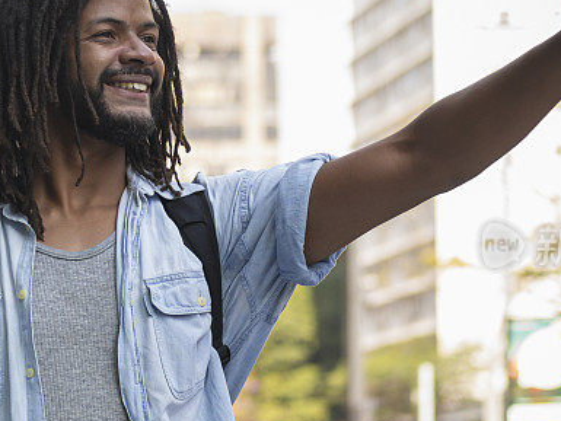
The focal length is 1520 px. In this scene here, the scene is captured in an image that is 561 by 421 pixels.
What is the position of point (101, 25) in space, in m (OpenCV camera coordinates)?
(-0.24, -0.25, 2.02)

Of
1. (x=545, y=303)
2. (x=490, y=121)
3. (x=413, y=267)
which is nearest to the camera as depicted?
(x=490, y=121)

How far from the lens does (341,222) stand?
187 centimetres

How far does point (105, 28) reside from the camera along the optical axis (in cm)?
202

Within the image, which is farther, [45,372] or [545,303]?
[545,303]

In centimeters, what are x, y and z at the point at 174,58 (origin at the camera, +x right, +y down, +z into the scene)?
(-15, -22, 217)

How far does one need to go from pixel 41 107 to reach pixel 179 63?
275mm

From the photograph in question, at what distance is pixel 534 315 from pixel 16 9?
9490 mm

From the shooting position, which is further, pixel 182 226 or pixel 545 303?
pixel 545 303

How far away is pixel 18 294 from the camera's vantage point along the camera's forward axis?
6.20ft

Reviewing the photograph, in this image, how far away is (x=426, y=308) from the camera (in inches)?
3108

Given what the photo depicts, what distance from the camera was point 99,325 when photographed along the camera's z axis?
1.88m

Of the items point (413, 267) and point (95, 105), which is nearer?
point (95, 105)

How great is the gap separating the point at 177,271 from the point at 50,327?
17 centimetres

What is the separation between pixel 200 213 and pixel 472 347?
46.8m

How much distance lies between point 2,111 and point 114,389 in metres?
0.45

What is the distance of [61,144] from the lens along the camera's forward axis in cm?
206

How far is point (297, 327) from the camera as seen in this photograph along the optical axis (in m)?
57.0

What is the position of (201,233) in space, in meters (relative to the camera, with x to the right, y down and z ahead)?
(-0.10, 0.03, 1.98)

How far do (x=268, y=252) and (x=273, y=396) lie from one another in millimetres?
56100

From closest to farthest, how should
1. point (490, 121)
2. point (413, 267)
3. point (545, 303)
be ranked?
1. point (490, 121)
2. point (545, 303)
3. point (413, 267)

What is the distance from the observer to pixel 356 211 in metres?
1.86

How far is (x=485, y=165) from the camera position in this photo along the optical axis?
1.78m
